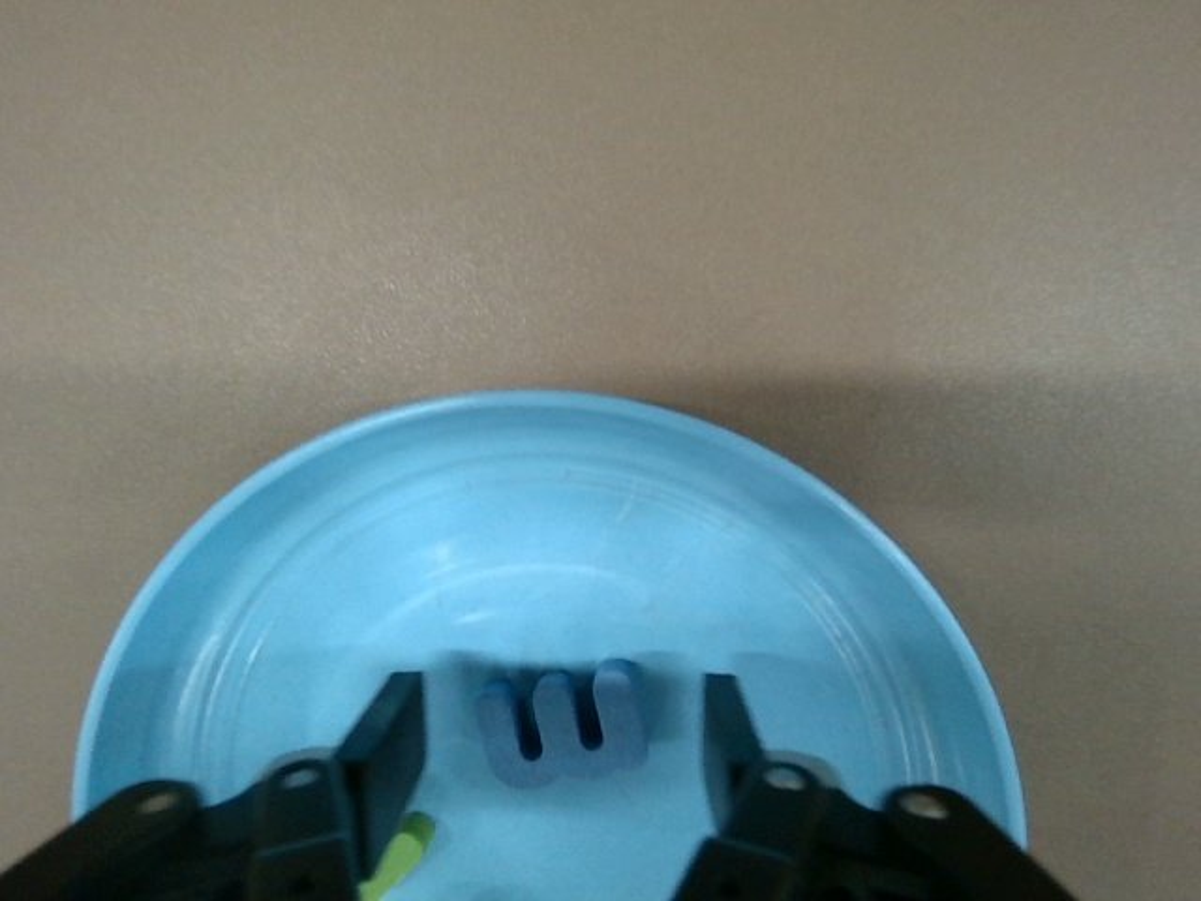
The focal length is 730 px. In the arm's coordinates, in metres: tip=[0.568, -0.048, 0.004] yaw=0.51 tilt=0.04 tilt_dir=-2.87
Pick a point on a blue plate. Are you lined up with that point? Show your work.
Blue plate: pixel (562, 509)
Where the gripper would land: (560, 733)
Gap right in the image ~ 0.001 m
Gap up in the image ~ 0.051 m
Image right, in the arm's axes = (cos(yaw), sin(yaw)) = (cos(0.51), sin(0.51)) = (0.873, 0.488)
Image up, in the arm's axes = (-sin(yaw), cos(yaw)) = (-0.488, 0.873)
Move = gap right * image right + gap up * image up = 0.001 * (0.873, 0.488) + 0.051 * (-0.488, 0.873) = (-0.024, 0.045) m
Target = tip + move = (0.568, -0.048) + (-0.024, 0.045) = (0.544, -0.003) m
Length of the move = sqrt((-0.024)**2 + 0.045**2) = 0.051 m
Lined up (within 0.02 m)? 0.051 >= 0.02, so no
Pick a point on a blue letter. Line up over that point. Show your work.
Blue letter: pixel (562, 717)
Where the gripper would land: (560, 733)
Gap right in the image ~ 0.001 m
Gap up in the image ~ 0.005 m
Image right, in the arm's axes = (cos(yaw), sin(yaw)) = (cos(0.51), sin(0.51)) = (0.873, 0.488)
Image up, in the arm's axes = (-sin(yaw), cos(yaw)) = (-0.488, 0.873)
Move = gap right * image right + gap up * image up = 0.001 * (0.873, 0.488) + 0.005 * (-0.488, 0.873) = (-0.002, 0.005) m
Target = tip + move = (0.568, -0.048) + (-0.002, 0.005) = (0.566, -0.043) m
Length of the move = sqrt((-0.002)**2 + 0.005**2) = 0.005 m
Lined up before the move (within 0.02 m)? 0.005 < 0.02, so yes
